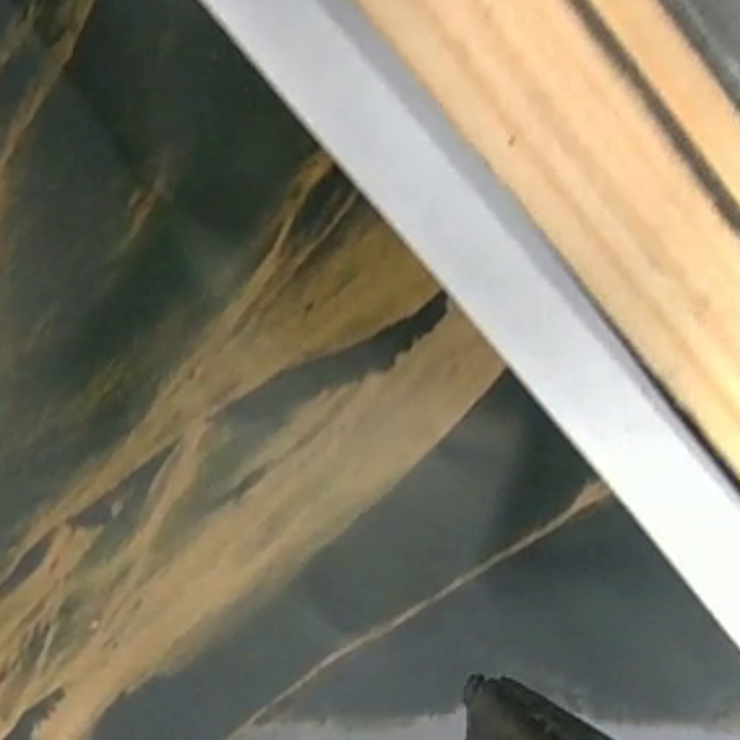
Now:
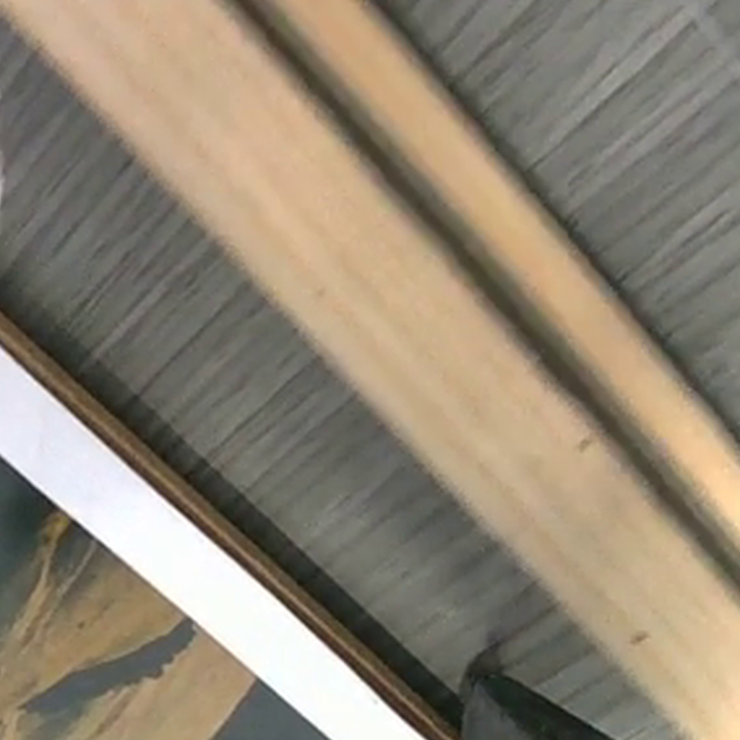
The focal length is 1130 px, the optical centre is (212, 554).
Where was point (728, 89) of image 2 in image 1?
out of view
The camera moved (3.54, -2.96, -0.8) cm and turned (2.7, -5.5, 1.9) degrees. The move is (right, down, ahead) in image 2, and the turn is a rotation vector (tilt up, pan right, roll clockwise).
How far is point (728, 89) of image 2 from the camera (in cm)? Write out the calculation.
Same point in image 1: out of view, so can't triangulate
Estimated depth ≈ 9.9 cm
